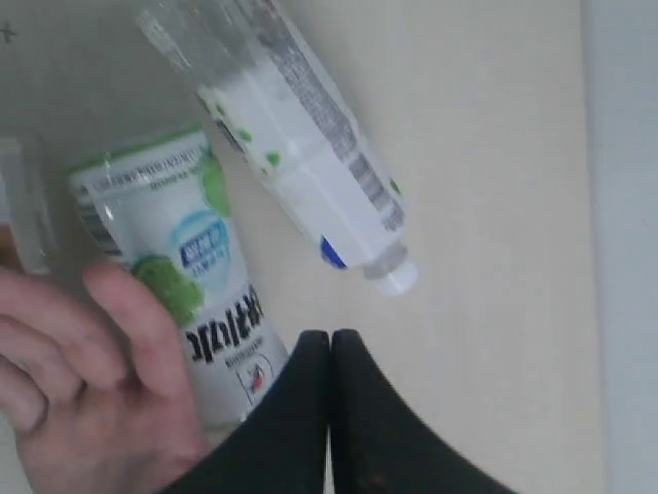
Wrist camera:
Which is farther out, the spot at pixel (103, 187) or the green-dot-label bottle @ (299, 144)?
It would be the green-dot-label bottle @ (299, 144).

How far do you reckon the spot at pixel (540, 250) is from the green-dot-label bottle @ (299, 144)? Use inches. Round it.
About 10 inches, straight-line.

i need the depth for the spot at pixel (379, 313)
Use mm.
Depth: 355 millimeters.

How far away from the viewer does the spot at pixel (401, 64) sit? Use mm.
The camera is 334 millimeters from the spot at pixel (401, 64).

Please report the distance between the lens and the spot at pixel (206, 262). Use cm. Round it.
The camera is 24 centimeters from the spot at pixel (206, 262).

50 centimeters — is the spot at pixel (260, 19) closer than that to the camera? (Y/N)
Y

